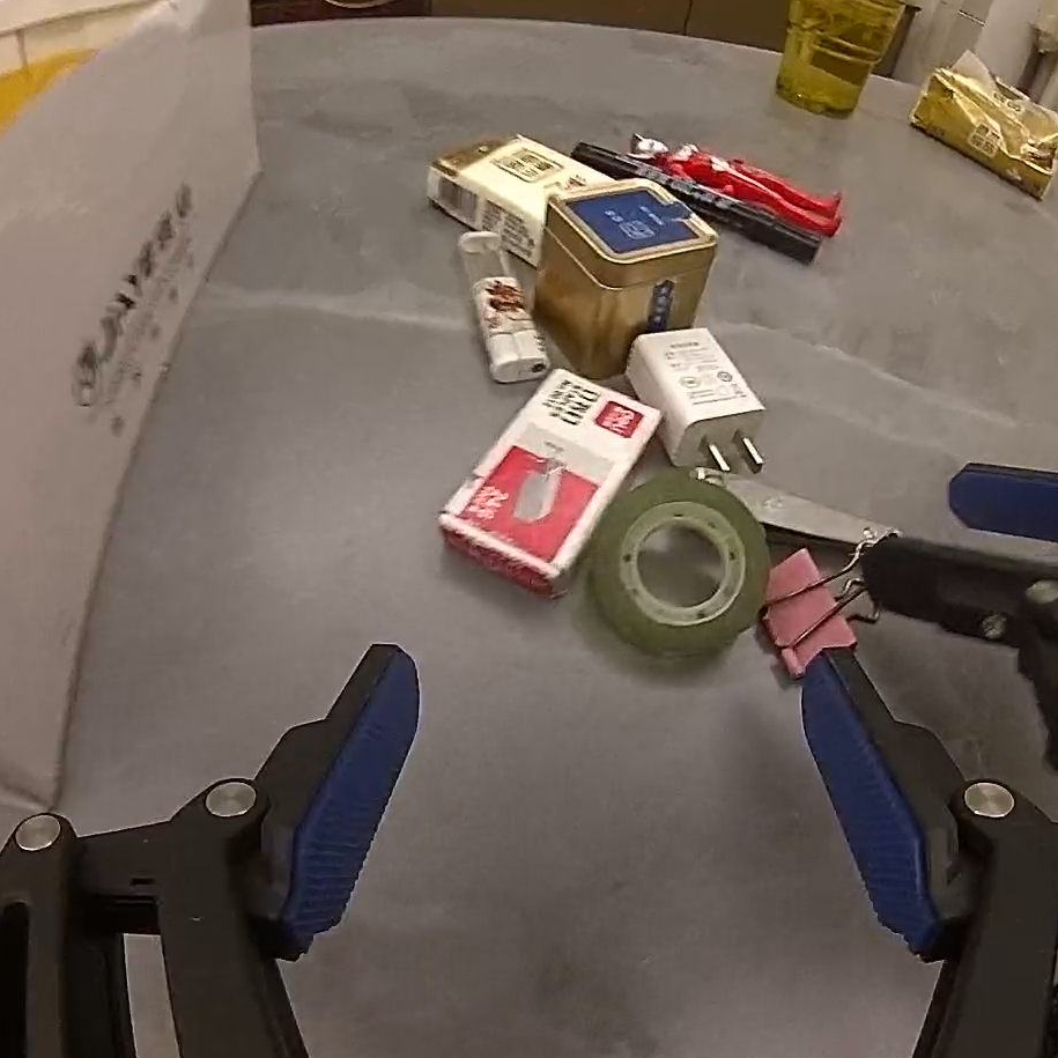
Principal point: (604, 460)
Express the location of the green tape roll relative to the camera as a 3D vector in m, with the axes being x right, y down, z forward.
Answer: 0.014, 0.041, 0.180
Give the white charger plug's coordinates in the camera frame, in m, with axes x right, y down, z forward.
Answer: 0.024, -0.032, 0.230
